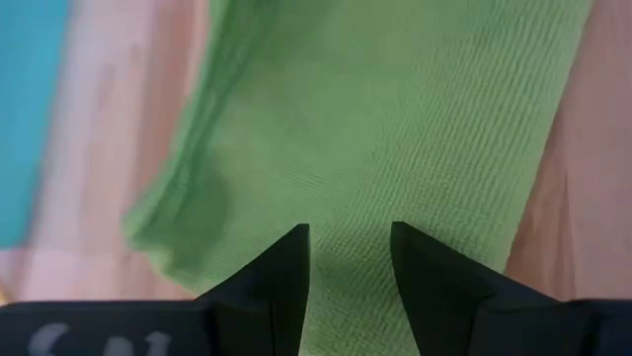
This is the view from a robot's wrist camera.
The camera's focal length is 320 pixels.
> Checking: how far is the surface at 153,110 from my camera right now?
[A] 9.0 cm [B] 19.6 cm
B
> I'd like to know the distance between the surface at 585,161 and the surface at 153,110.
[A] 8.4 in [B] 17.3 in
A
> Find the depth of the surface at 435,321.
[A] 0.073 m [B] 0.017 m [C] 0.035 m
A
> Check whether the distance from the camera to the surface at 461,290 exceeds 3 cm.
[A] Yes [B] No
A
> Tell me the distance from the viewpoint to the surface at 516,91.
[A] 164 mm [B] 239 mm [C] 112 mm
C
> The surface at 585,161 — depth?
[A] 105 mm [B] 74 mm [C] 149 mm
A
